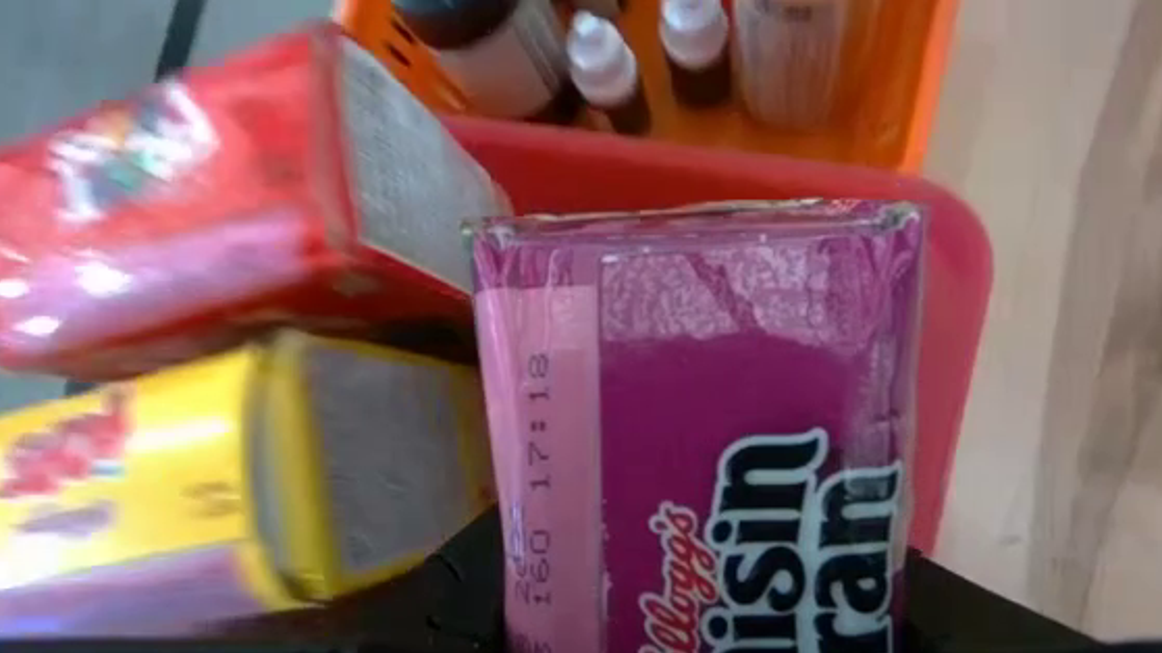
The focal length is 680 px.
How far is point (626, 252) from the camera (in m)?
0.057
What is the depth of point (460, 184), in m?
0.137
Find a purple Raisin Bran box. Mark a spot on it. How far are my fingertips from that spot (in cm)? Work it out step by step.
Where the fingertips would meet: at (658, 498), depth ≈ 11.0 cm
Purple Raisin Bran box: at (699, 333), depth ≈ 5.7 cm
Forward = object depth - fingertip depth = 5.7 - 11.0 = -5.3 cm
Right of the fingertips ≈ -0.1 cm
Down from the fingertips ≈ -2.3 cm
Distance = sqrt(forward^2 + right^2 + down^2) = sqrt((-5.3)^2 + (-0.1)^2 + (-2.3)^2) = 5.8 cm
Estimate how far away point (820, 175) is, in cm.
14.4
